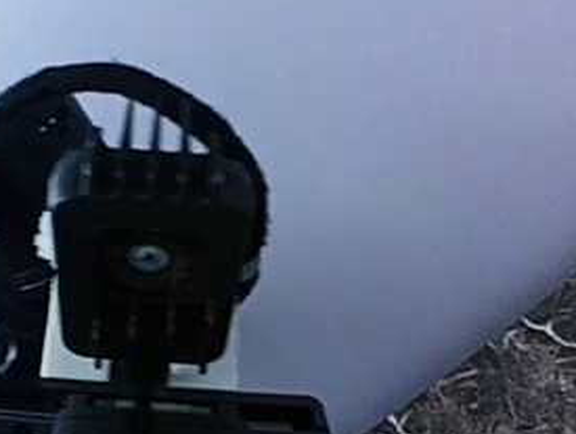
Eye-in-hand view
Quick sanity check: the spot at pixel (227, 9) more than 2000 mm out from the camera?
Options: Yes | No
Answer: No
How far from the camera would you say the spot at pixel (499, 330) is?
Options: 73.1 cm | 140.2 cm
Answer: 73.1 cm
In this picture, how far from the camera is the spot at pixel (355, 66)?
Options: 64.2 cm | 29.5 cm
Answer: 64.2 cm
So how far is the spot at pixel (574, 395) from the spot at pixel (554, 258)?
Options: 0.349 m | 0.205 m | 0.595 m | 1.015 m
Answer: 0.205 m
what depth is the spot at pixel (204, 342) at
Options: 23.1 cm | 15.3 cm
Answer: 15.3 cm
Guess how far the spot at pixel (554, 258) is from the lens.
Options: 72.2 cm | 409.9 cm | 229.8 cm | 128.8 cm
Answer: 72.2 cm
